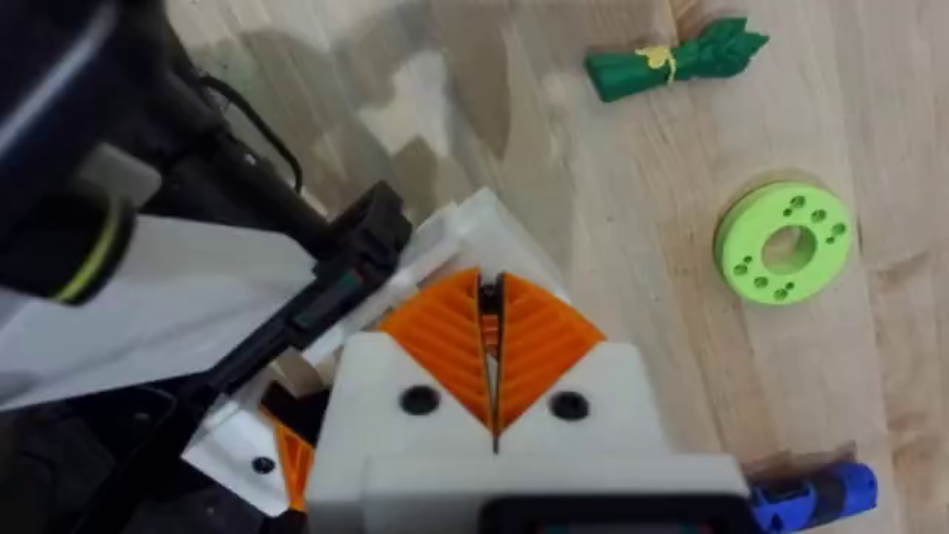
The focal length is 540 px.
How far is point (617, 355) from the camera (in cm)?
15.7
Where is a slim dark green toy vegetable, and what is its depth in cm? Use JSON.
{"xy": [713, 57], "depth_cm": 32.0}
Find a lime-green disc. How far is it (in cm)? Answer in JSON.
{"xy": [786, 208], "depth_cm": 36.1}
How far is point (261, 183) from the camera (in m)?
0.19
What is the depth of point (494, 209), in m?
0.20
